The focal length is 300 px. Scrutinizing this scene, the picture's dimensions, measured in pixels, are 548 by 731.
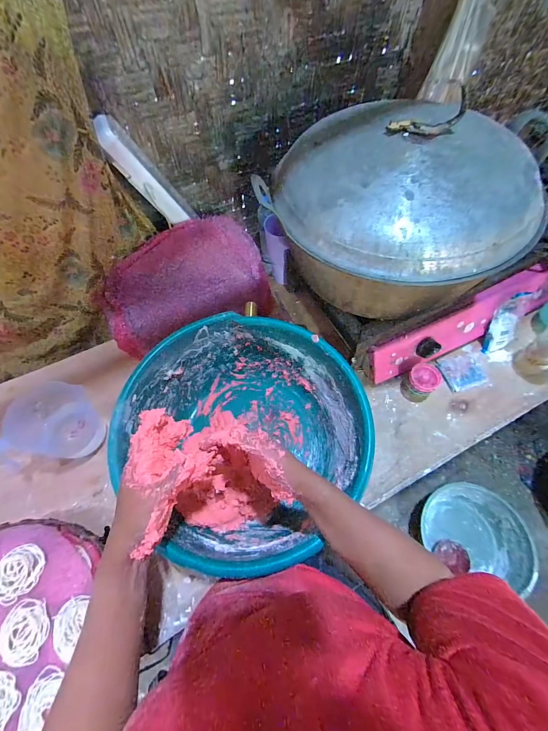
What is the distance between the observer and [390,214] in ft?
1.428

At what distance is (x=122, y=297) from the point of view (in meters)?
0.775

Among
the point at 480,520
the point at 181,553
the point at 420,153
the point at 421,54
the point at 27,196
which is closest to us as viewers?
the point at 181,553

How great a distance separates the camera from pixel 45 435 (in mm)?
625

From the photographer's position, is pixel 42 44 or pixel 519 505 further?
pixel 519 505

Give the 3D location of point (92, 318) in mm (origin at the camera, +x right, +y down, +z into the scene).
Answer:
(-486, -127, 792)

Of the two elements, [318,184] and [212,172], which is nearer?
[318,184]

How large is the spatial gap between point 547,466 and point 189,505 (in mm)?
1760

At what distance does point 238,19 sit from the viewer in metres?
0.569

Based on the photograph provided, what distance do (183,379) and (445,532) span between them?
4.776 ft

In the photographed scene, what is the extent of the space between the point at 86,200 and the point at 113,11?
295 millimetres

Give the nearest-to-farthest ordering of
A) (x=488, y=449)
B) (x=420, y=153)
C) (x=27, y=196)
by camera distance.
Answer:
1. (x=420, y=153)
2. (x=27, y=196)
3. (x=488, y=449)

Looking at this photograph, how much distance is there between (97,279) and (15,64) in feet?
1.220

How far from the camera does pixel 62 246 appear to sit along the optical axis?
24.74 inches

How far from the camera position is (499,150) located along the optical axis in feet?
1.503

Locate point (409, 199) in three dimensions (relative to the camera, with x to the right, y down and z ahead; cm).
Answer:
(20.0, -24.5, 43.7)

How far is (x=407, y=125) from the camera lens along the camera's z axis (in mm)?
472

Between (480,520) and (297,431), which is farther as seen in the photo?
(480,520)

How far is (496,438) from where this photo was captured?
1.517 meters

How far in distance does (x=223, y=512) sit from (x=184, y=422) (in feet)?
0.784

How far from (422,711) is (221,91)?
967 mm

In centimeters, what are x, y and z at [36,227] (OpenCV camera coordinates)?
(-46.5, -27.1, 58.1)

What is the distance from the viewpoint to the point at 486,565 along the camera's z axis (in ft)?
4.258
